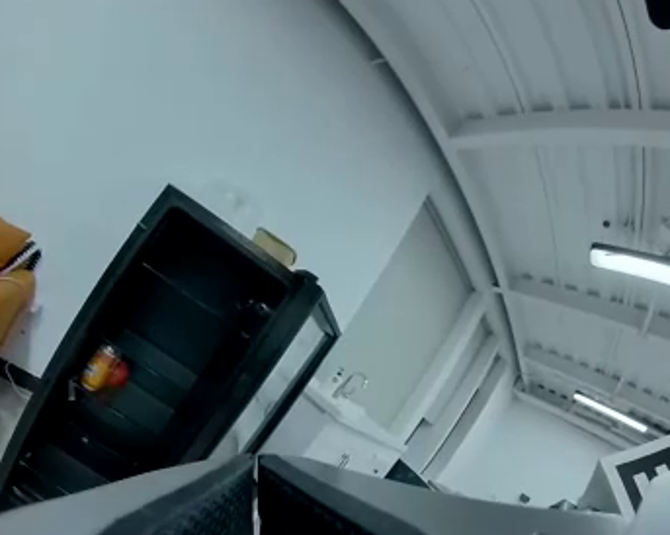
From where the picture was taken, pixel (57, 65) is about 0.74m away.
Seen from the camera, of pixel (432, 284) and pixel (293, 377) the further one is pixel (432, 284).
The straight-line distance between pixel (452, 104) and pixel (516, 305) is 2.56m.
Between pixel (516, 305) and pixel (47, 276), the greater distance from the camera belongs to pixel (516, 305).
From where the picture was taken, pixel (452, 104) is about 2.08m away.
